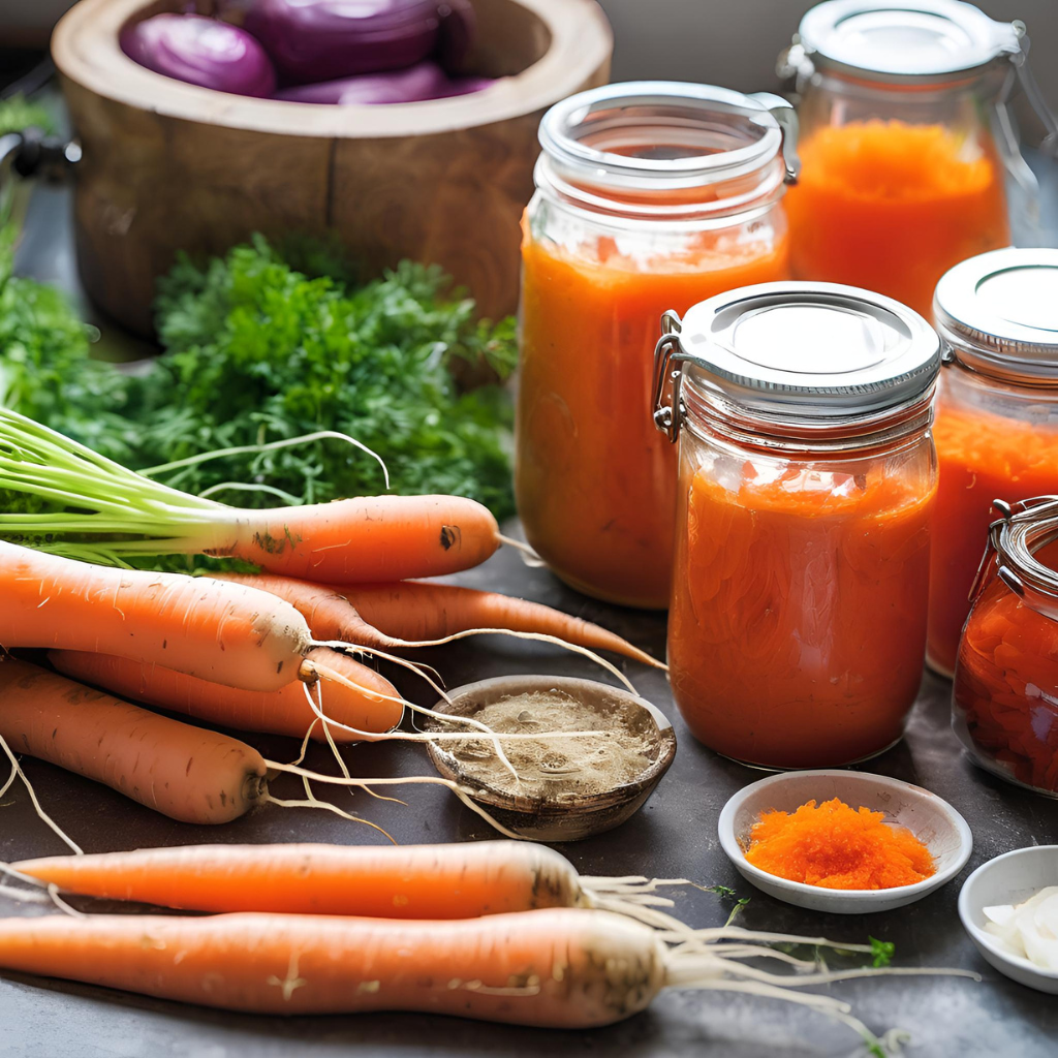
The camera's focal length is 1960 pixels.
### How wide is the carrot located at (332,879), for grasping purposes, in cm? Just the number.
2.1

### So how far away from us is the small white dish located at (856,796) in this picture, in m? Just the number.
0.653

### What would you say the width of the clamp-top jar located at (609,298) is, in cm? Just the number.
9.7

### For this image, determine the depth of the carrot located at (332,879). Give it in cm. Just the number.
61.3

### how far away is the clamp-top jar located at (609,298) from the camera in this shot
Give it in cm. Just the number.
70.7

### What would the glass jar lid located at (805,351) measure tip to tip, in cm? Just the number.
9.0

